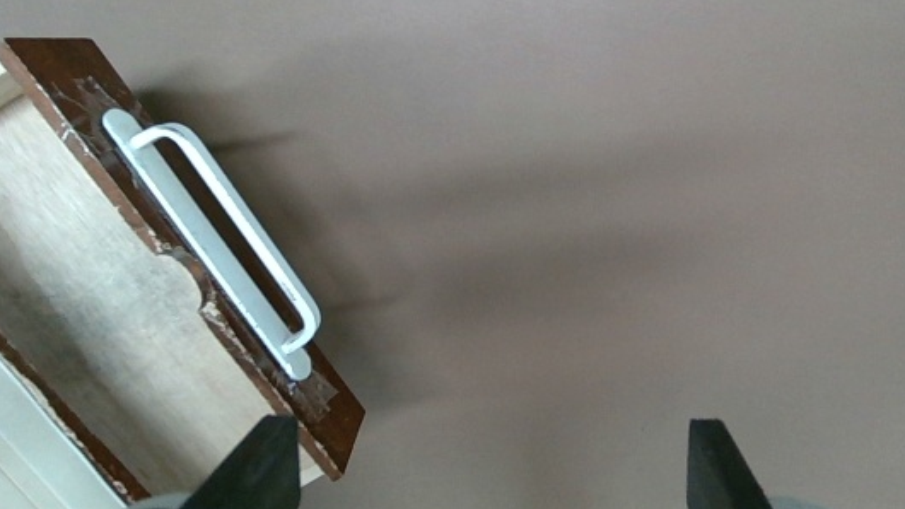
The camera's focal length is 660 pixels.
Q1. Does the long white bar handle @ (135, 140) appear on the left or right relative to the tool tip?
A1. Left

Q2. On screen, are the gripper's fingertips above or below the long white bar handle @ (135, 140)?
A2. Below

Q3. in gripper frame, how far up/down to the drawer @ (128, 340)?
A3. Down 106 millimetres

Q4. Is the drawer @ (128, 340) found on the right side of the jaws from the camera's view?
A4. No

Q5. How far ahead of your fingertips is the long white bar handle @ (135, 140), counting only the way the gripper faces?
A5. 252 millimetres

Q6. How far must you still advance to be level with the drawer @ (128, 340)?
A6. 286 millimetres

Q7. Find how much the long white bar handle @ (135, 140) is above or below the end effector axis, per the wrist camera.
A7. Up 38 millimetres

